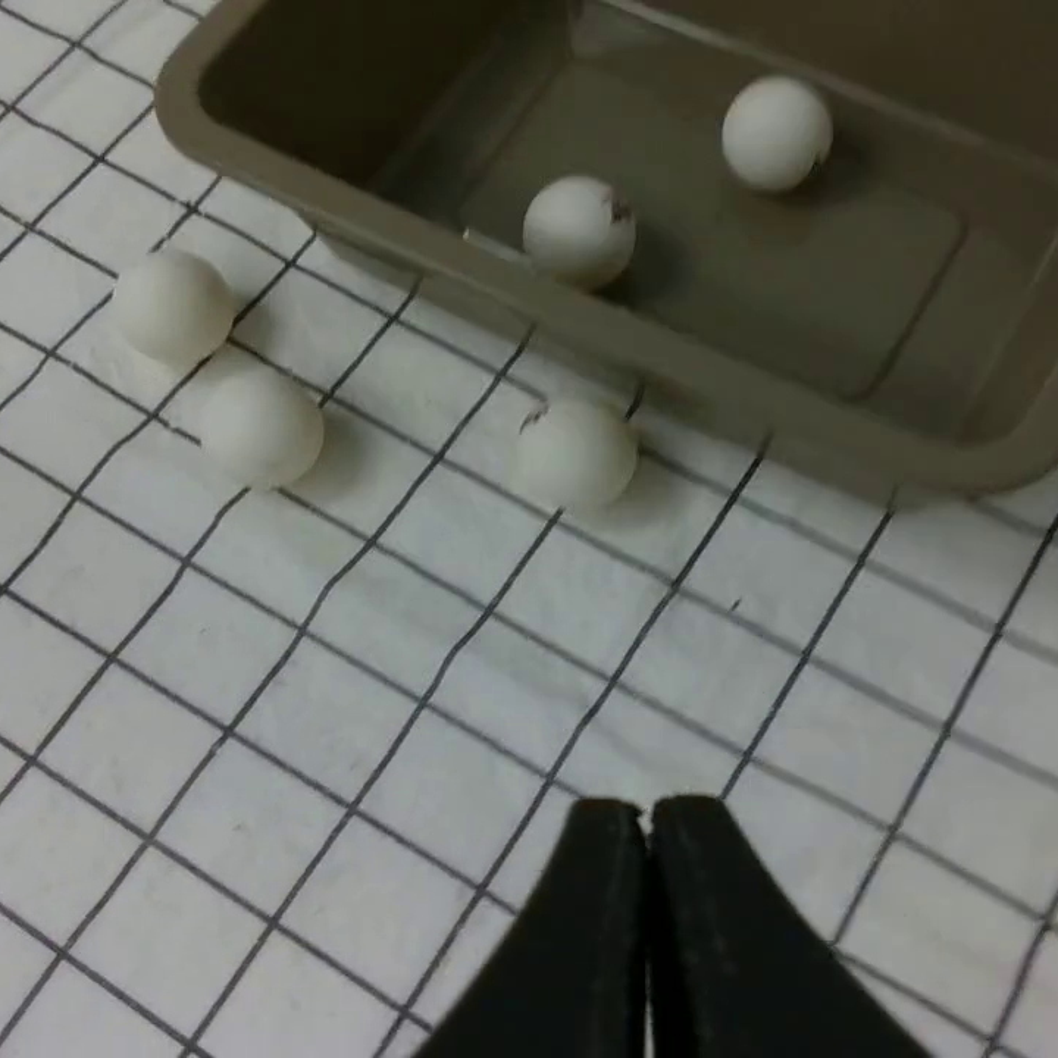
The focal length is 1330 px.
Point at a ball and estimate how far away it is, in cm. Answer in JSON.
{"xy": [781, 127], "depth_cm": 45.9}
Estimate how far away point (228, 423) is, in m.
0.425
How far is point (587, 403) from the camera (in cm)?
42.2
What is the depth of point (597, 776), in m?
0.394
